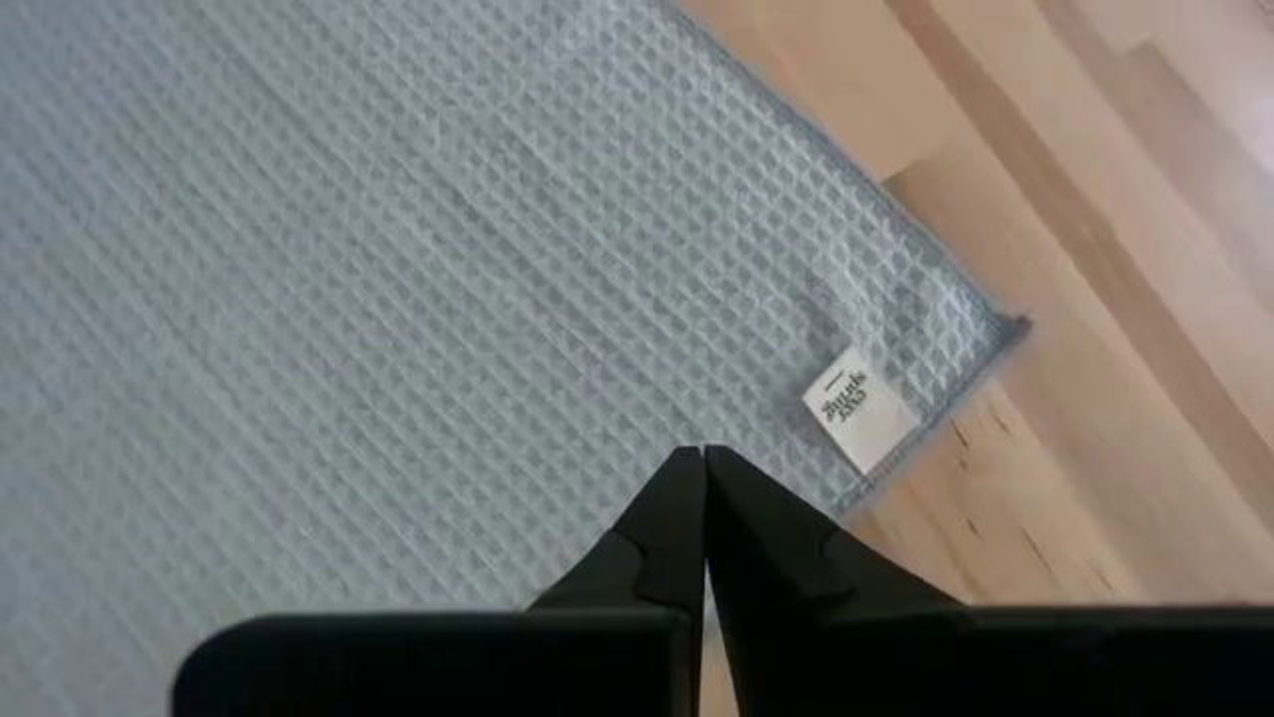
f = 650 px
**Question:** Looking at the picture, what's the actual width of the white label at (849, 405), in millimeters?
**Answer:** 32 millimeters

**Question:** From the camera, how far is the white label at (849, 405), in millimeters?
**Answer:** 200 millimeters

